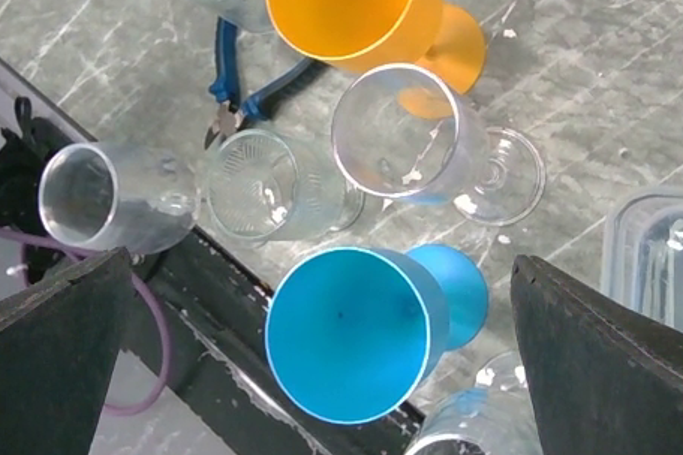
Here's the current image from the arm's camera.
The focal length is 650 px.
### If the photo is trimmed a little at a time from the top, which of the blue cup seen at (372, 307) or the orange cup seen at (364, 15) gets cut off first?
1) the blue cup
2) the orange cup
2

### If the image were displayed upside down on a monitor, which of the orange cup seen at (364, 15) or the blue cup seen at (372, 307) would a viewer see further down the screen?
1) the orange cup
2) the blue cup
1

